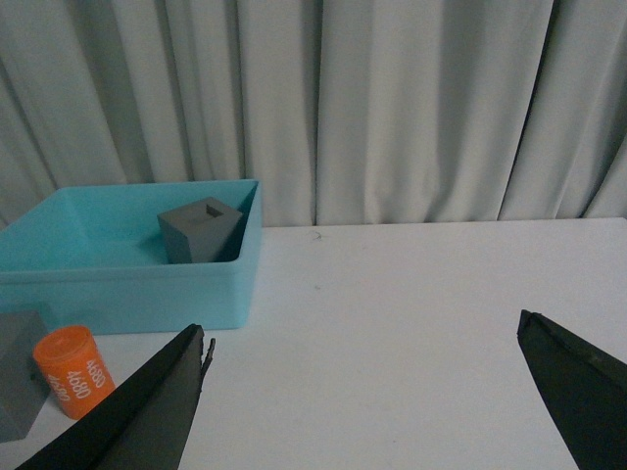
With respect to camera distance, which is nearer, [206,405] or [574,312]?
[206,405]

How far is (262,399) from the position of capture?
1.314 ft

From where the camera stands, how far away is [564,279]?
1.876 feet

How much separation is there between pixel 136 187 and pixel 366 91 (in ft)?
1.290

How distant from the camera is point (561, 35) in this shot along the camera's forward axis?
535 mm

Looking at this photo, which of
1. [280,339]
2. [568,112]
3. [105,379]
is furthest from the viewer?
[568,112]

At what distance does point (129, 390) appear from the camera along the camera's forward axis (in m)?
0.074

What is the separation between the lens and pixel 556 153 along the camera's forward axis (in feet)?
2.081

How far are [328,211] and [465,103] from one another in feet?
0.928

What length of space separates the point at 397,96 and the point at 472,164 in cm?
17.8

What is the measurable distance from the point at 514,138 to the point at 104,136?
65.5 cm

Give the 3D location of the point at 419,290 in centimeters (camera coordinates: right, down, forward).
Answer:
(15.1, 7.2, 55.8)

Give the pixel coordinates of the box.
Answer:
[128,284]

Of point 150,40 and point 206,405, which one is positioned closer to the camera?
point 206,405

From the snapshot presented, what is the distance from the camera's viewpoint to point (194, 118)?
1.940ft

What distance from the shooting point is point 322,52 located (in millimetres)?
539

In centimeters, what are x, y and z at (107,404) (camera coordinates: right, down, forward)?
(-3.8, 3.0, 7.1)

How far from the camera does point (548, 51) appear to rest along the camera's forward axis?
21.79 inches
